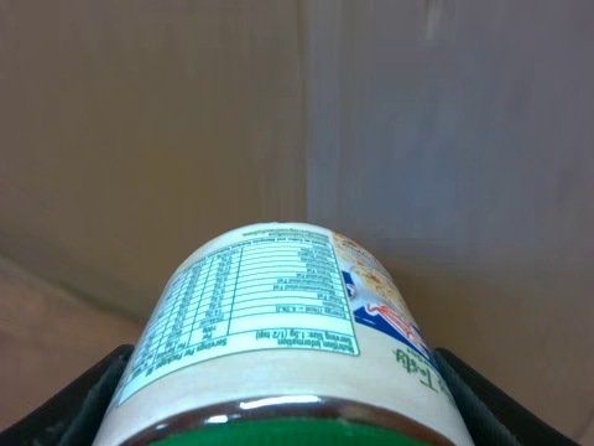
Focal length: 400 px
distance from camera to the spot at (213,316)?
7.5 cm
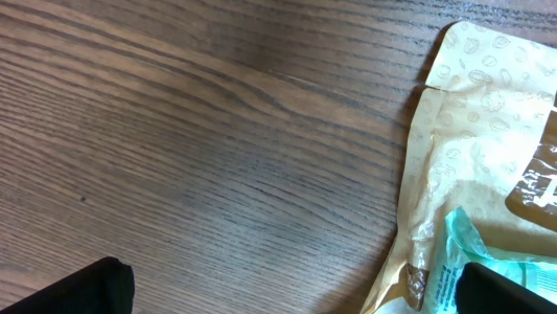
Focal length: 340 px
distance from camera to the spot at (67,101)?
17.2 cm
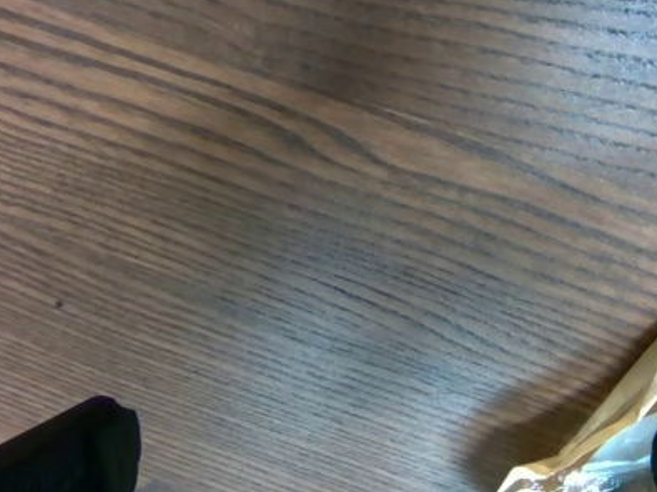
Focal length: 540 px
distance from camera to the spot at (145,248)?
18.3 cm
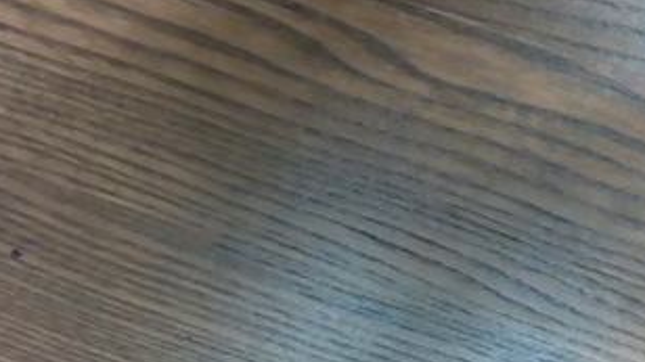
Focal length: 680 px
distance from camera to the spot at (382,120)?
16.0 cm
